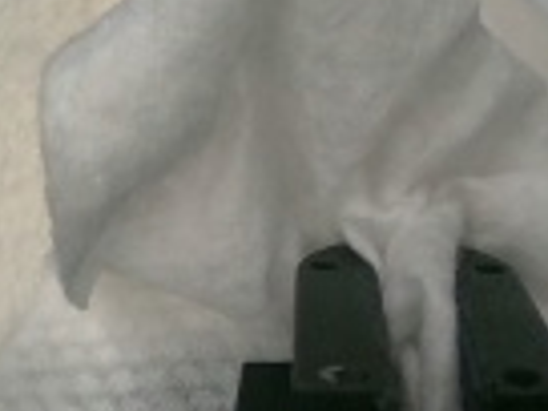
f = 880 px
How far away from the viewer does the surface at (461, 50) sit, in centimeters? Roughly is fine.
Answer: 11cm
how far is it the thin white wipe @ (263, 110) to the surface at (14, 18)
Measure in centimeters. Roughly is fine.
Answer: 6cm
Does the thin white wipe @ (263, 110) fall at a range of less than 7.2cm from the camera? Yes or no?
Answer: no
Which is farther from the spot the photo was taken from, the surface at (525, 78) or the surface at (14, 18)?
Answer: the surface at (14, 18)
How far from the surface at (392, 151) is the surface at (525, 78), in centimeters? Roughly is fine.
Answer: 2cm
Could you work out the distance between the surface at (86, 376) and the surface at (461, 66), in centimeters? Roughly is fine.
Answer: 6cm
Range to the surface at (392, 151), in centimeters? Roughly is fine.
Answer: 11cm
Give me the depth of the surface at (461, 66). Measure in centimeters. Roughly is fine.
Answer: 11cm
